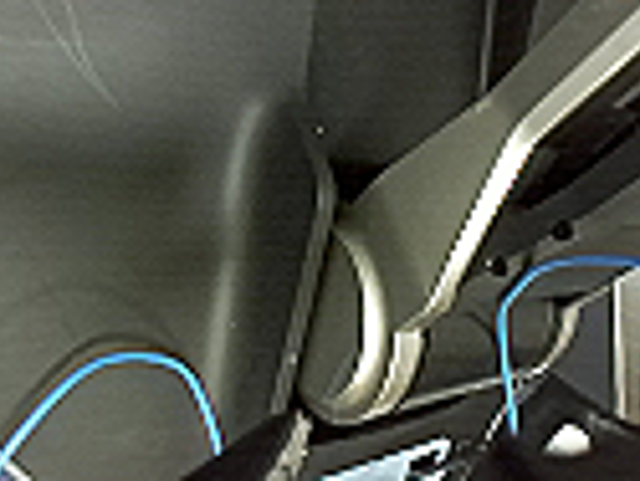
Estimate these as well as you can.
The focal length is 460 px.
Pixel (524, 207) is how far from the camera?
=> about 19.6 centimeters
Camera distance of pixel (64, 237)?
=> about 22.2 centimeters
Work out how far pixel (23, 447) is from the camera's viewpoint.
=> about 23.0 centimeters
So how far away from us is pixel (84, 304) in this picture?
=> about 23.2 centimeters
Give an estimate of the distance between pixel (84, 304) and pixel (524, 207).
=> about 21.4 centimeters
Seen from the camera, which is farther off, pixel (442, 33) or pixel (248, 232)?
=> pixel (442, 33)
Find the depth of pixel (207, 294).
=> about 26.4 centimeters
